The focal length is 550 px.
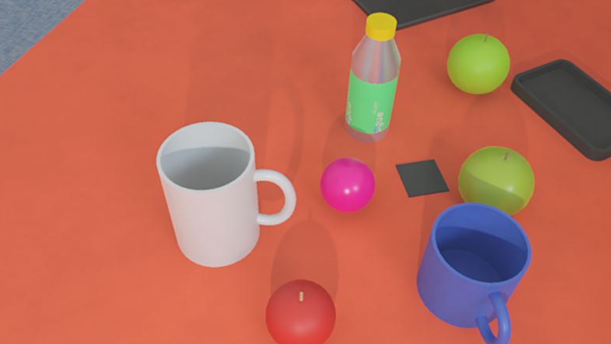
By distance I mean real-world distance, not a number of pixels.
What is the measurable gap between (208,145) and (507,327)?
30.3cm

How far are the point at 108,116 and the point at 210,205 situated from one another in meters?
0.274

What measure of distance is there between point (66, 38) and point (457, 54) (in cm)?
52.5

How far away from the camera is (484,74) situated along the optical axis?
2.160 ft

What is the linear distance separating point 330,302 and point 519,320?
0.180 meters

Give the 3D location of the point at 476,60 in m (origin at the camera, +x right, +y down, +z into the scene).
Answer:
(0.205, -0.134, 0.656)

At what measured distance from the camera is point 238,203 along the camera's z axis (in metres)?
0.477

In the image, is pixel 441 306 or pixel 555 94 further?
pixel 555 94

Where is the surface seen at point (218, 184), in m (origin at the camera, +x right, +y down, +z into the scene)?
(-0.089, 0.012, 0.564)

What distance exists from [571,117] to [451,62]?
0.536ft

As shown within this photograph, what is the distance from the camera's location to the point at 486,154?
21.59 inches

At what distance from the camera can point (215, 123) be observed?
50.0 cm

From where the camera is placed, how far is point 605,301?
517 mm

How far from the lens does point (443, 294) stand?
475 mm

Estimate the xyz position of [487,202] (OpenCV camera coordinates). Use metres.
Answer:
(0.178, 0.030, 0.539)

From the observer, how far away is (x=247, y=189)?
47.7 centimetres

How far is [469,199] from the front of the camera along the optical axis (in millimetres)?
554

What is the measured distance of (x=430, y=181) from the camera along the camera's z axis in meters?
0.606

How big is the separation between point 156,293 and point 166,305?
16 mm
